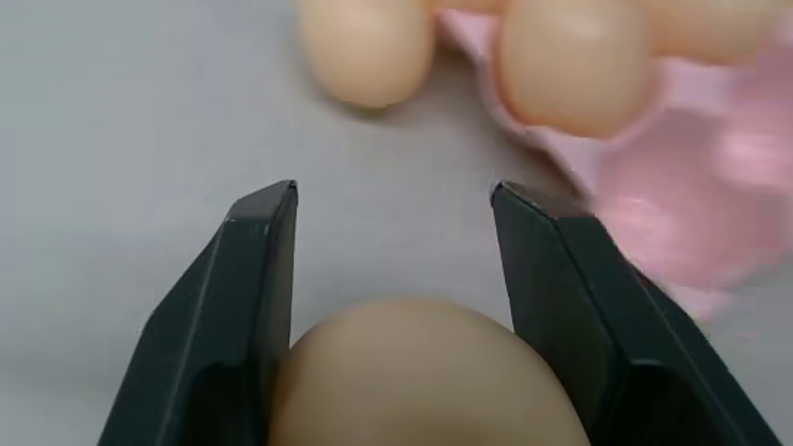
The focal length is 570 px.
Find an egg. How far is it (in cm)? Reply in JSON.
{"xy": [405, 394], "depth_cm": 6.6}
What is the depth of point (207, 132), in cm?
16.8
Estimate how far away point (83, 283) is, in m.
0.141
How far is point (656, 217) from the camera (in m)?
0.144
